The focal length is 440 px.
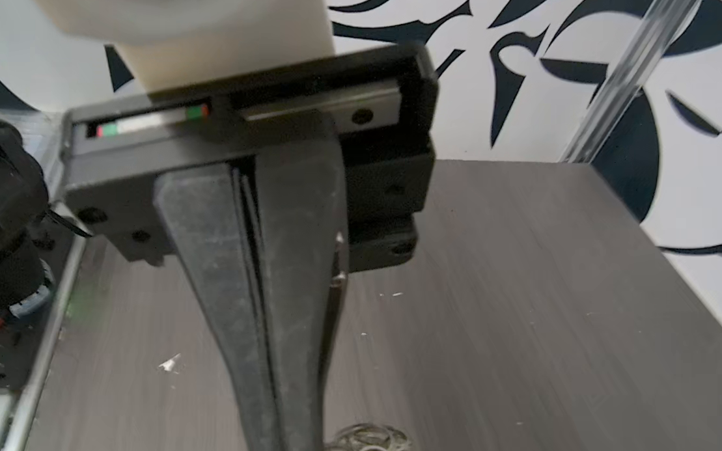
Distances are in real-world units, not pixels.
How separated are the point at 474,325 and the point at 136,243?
39.6 centimetres

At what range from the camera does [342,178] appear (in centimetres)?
10.6

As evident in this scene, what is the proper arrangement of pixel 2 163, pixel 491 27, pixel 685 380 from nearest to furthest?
pixel 2 163 < pixel 685 380 < pixel 491 27

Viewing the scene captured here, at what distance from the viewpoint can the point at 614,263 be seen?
1.957 feet

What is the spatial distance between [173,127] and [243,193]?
0.084 ft

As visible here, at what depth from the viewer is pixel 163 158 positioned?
0.344 feet

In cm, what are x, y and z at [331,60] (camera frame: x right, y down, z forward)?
(-0.9, -3.9, 12.0)

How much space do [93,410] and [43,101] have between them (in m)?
0.466

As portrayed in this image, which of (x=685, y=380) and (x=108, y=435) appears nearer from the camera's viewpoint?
(x=108, y=435)

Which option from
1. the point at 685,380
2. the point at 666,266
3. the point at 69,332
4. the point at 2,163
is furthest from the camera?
the point at 666,266

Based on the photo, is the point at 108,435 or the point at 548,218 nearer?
the point at 108,435

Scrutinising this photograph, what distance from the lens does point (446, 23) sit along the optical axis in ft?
2.132

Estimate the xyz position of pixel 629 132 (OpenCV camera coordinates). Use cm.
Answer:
(39.1, -12.1, 74.9)

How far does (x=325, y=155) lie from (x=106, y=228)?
2.57 inches

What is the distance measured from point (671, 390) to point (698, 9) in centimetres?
47.1

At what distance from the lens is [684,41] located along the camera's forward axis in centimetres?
68.8

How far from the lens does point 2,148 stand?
0.969 ft

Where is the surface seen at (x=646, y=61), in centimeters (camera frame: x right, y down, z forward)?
(39.1, -20.6, 72.2)

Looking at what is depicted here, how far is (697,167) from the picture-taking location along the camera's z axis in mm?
647

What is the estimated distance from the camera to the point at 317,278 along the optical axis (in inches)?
3.89

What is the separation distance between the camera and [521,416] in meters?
0.404

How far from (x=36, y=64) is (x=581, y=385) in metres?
0.741
